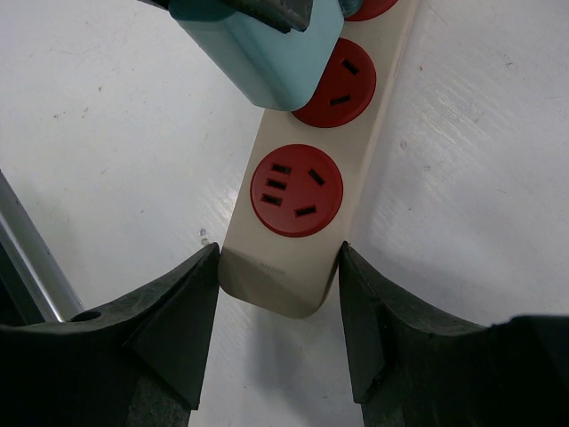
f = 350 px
[INFO] the spot at pixel (108, 251) depth: 19.7 cm
[INFO] sensor-to-spot at pixel (344, 174) distance: 13.5 cm
[INFO] the spot at pixel (237, 285) or the spot at pixel (100, 60) farther away: the spot at pixel (100, 60)
[INFO] depth at the spot at pixel (165, 301): 8.9 cm
[INFO] depth at the spot at pixel (547, 359): 3.1 cm
[INFO] distance camera to the spot at pixel (215, 158): 18.4 cm
